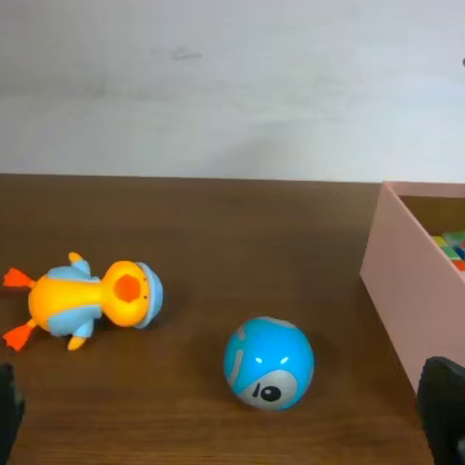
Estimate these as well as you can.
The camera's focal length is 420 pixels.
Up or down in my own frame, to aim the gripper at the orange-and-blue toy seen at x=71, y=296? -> It's down.
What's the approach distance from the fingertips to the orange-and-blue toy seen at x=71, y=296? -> Still 189 millimeters.
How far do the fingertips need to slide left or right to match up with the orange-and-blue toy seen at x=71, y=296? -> Maybe 113 millimeters to the left.
